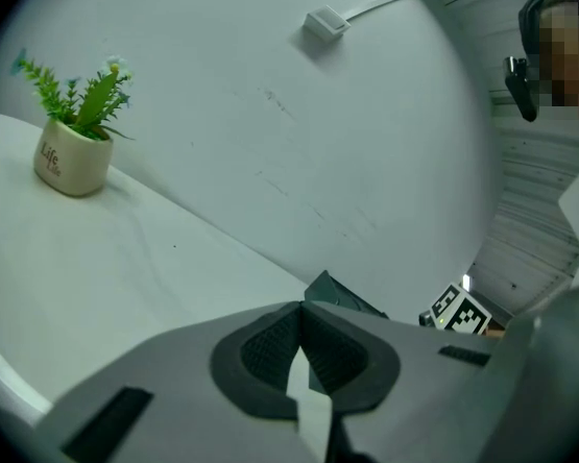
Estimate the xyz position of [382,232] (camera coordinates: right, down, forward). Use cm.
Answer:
(31.5, 0.3, 48.6)

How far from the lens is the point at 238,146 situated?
1.013ft

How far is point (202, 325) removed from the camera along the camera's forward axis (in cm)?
7.2

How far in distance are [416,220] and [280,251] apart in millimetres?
543

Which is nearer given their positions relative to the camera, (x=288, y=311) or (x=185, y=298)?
(x=288, y=311)

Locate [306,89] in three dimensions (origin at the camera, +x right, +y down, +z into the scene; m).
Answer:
(0.035, -0.332, 0.288)

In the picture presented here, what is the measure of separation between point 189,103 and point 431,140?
0.758 meters

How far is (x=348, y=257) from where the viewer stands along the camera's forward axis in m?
0.487

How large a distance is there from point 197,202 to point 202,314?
0.258m

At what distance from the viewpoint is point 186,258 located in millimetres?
216

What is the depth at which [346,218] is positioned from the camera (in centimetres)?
43.4

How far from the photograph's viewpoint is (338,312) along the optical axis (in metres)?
0.092

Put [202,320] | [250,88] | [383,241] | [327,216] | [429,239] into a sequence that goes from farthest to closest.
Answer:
[429,239]
[383,241]
[327,216]
[250,88]
[202,320]

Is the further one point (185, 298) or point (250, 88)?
point (250, 88)

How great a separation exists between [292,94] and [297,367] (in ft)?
1.665

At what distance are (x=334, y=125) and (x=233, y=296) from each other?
1.388 ft

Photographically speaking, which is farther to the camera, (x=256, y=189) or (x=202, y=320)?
(x=256, y=189)

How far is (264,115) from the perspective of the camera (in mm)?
295

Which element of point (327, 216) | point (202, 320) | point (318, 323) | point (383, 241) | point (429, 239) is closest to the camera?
point (318, 323)

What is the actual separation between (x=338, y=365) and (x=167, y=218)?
324mm

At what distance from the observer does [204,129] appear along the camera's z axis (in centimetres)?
27.9

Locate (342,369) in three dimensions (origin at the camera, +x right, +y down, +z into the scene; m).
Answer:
(0.027, 0.072, 0.064)

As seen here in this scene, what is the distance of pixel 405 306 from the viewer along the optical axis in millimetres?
744
